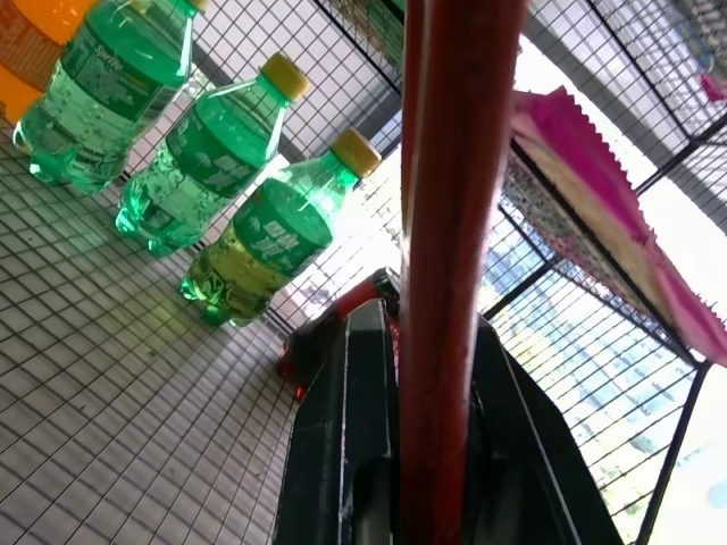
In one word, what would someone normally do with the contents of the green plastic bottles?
Drink

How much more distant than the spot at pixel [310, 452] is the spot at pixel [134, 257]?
24.5 centimetres

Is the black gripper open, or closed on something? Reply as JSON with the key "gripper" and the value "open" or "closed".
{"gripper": "closed"}

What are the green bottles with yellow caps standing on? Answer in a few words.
a wire mesh shelf

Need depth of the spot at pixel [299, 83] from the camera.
29.9 centimetres

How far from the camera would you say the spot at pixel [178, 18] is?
25.4 centimetres

